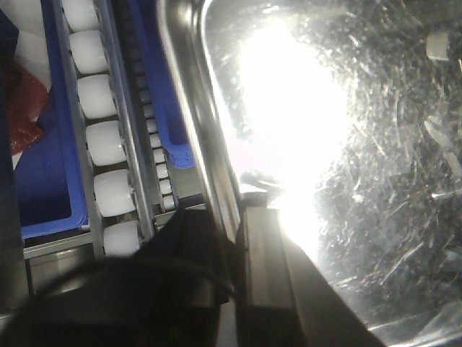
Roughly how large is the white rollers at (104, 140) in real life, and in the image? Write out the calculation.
True size ≈ 3.4 cm
Opposite edges: (100, 122), (109, 164)
Size in the image = √((109 - 100)² + (164 - 122)²) = 43 px
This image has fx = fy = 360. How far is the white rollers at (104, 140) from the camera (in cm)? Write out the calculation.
Depth = focal length · true size / size in the image = 360 · 3.4 / 43 = 28.5 cm
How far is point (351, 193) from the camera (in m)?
0.145
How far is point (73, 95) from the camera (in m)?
0.296
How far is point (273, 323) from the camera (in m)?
0.069
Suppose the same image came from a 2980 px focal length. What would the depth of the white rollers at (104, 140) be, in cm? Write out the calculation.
Depth = focal length · true size / size in the image = 2980 · 3.4 / 43 = 235.6 cm
